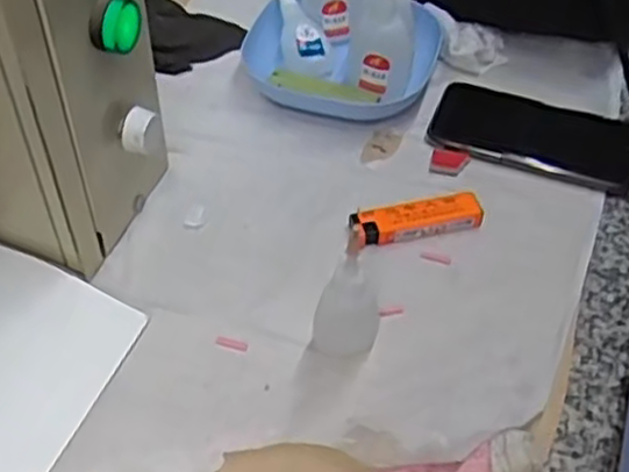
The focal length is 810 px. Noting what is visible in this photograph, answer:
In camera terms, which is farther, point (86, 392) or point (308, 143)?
point (308, 143)

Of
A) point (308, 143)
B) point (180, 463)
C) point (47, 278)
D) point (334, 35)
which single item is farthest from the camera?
point (334, 35)

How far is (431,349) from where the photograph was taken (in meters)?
0.45

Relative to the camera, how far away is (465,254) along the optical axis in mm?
497

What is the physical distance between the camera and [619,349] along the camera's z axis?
45.6 cm

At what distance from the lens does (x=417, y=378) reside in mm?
434

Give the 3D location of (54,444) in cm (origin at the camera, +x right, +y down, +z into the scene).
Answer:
(-13.2, 10.6, 40.5)

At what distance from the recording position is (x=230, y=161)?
548 mm

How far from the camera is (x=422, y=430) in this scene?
1.339 feet

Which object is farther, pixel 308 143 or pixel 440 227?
pixel 308 143

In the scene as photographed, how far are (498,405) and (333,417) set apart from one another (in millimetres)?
86

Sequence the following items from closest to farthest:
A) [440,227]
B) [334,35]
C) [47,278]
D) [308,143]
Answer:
[47,278], [440,227], [308,143], [334,35]

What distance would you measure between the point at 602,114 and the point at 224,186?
27.1 centimetres

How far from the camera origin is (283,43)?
606 millimetres

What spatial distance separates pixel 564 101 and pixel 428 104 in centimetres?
9.6

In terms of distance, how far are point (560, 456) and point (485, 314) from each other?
0.295 ft

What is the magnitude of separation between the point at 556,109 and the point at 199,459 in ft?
1.17

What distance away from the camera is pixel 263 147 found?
1.837 feet

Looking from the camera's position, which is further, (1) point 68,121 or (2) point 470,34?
(2) point 470,34

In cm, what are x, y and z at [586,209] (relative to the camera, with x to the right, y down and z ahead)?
(17.2, -1.7, 52.0)

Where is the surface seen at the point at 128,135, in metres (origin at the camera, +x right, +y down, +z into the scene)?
(-0.104, -0.056, 0.449)

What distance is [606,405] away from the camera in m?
0.43

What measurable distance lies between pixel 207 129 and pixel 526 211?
224 mm
